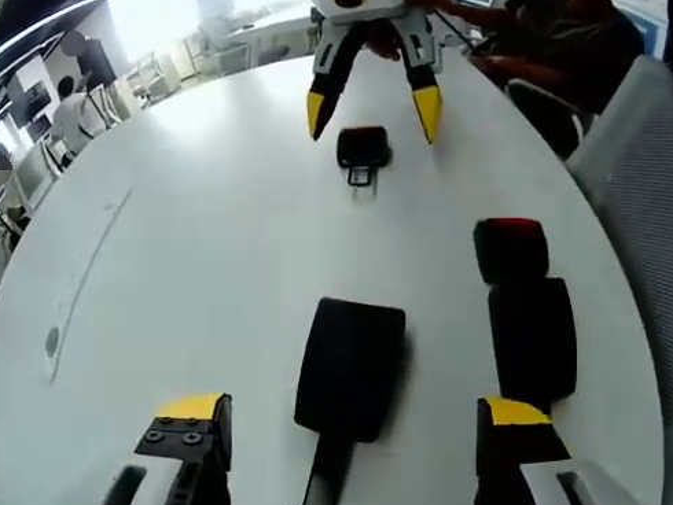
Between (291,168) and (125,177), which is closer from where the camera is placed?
(291,168)

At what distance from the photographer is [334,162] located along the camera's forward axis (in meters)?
0.283

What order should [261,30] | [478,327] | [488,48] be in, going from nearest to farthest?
[478,327]
[488,48]
[261,30]

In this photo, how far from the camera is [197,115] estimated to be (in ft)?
1.495

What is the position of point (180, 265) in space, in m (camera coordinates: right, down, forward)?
(-0.139, 0.011, 0.233)

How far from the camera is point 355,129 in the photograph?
0.884 ft

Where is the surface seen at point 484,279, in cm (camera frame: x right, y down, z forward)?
(10.2, 1.8, 18.2)

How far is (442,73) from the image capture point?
0.417 metres

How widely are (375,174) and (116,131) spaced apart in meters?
0.776

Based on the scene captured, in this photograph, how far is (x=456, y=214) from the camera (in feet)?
0.725

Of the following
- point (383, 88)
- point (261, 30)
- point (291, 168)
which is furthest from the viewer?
point (261, 30)

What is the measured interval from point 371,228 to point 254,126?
255mm

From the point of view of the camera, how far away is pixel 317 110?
0.256 metres

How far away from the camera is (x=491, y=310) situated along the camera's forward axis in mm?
160

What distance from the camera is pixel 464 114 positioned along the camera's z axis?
1.045 ft

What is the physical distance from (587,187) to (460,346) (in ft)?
0.817

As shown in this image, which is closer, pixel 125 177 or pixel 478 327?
pixel 478 327

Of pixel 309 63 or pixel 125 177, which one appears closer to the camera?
pixel 125 177

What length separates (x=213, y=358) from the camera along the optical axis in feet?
0.584

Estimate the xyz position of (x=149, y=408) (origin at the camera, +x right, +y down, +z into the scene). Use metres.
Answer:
(-0.139, 0.112, 0.158)

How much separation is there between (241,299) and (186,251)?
8.6cm

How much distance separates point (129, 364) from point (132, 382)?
1.7 cm

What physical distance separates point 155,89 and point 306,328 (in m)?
4.348
